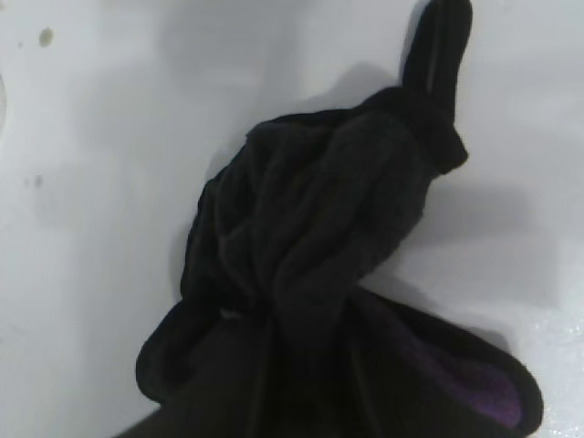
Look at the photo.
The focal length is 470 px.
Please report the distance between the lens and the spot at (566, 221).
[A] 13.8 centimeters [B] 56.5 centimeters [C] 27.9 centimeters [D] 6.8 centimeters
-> A
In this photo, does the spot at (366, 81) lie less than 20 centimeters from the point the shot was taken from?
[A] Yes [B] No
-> A
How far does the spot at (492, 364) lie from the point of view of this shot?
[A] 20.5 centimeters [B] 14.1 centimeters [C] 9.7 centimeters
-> B
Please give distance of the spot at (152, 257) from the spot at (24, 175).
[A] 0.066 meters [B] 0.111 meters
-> A
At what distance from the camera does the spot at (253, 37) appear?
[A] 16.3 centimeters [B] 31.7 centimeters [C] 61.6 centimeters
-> A
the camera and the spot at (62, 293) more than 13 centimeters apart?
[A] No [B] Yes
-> B
